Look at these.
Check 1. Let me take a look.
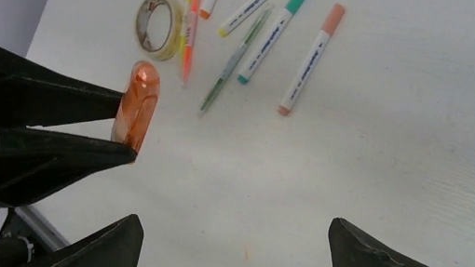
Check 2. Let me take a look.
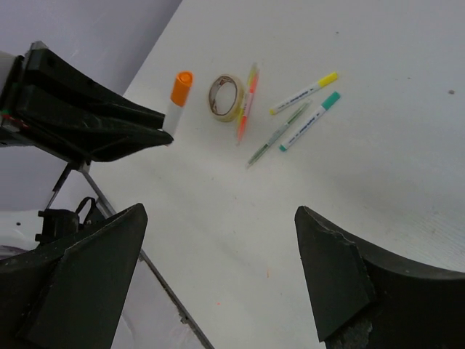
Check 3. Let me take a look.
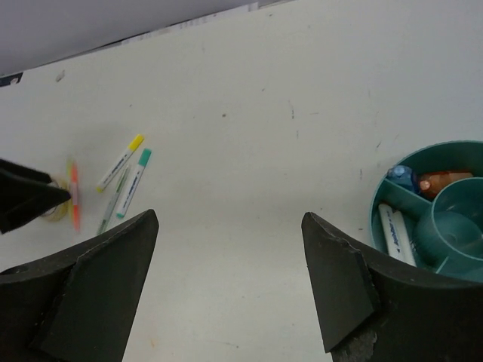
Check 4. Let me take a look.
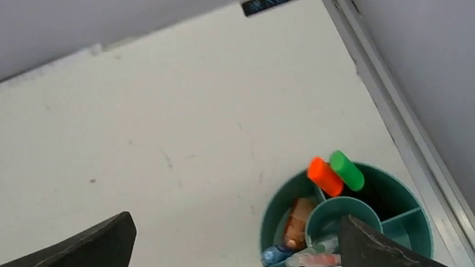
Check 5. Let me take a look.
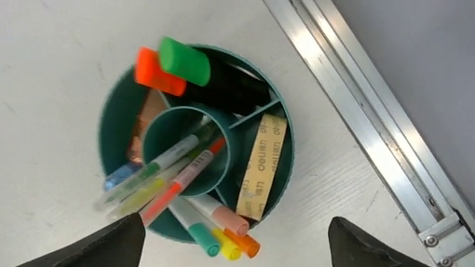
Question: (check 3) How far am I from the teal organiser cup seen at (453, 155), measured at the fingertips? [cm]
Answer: Distance from the fingertips to the teal organiser cup seen at (453, 155): 23.3 cm.

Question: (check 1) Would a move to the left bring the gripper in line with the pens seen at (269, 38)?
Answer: No.

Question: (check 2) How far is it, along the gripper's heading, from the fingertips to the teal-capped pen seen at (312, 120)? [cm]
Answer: The remaining forward travel before the fingers are even with the teal-capped pen seen at (312, 120) is 27.4 cm.

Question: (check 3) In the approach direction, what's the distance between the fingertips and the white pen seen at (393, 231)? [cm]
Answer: In the gripper's forward direction, the gap from the tips to the white pen seen at (393, 231) measures 5.5 cm.

